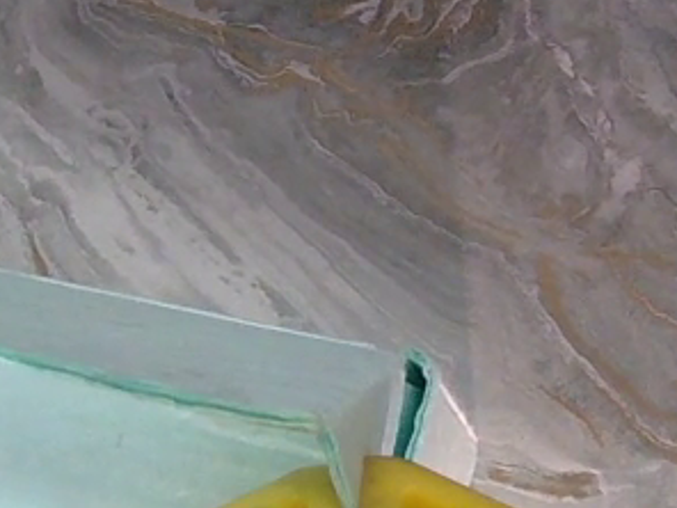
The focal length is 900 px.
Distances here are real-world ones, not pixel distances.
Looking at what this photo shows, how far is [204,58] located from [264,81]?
0.061ft

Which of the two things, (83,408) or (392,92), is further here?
(392,92)

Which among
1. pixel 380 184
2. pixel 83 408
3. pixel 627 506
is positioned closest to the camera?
pixel 83 408

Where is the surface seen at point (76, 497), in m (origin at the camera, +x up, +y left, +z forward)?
(-0.029, 0.031, 0.110)

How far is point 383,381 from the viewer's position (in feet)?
0.357

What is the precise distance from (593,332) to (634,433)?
0.023 metres

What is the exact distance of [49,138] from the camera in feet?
0.805

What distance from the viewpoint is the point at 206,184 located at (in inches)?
9.13

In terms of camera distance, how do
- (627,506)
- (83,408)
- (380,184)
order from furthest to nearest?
(380,184), (627,506), (83,408)

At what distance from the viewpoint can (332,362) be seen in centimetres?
11.0

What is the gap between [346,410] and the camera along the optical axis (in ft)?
0.317

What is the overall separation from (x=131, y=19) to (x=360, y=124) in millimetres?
74

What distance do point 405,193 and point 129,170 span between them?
0.075 meters

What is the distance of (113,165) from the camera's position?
23.9 cm

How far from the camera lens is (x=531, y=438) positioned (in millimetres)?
204

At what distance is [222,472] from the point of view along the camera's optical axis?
101 millimetres

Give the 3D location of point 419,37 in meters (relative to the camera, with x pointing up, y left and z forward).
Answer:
(0.055, -0.021, 0.223)

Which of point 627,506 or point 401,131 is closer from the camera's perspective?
point 627,506

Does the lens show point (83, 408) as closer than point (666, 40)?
Yes

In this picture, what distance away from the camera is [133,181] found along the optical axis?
0.779 ft

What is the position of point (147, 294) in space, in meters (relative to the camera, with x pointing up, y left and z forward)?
(-0.010, 0.049, 0.232)
